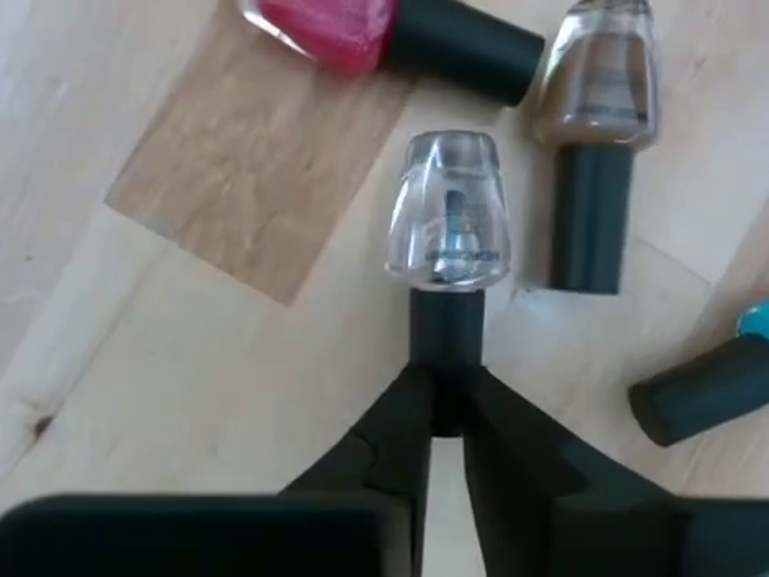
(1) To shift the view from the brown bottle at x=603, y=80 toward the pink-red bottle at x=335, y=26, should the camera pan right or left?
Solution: Left
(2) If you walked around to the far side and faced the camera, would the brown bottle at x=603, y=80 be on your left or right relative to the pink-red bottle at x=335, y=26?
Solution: Left
